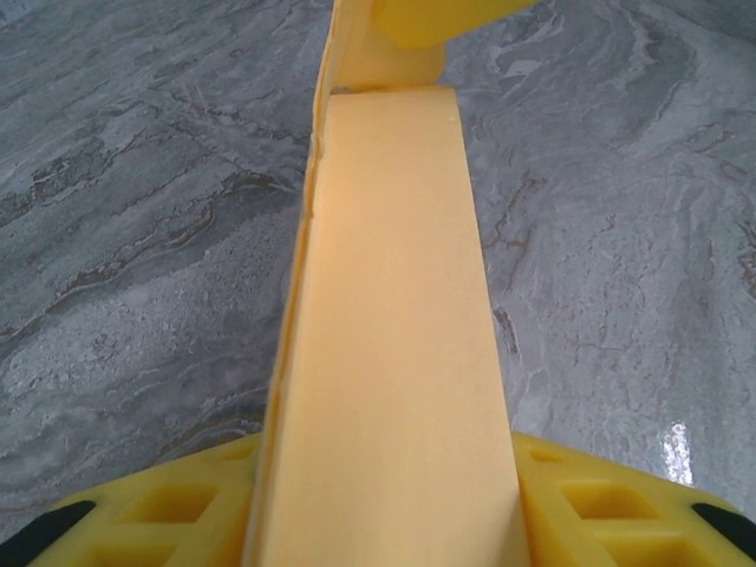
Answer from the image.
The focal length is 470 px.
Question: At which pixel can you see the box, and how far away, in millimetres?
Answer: (x=390, y=306), 85mm

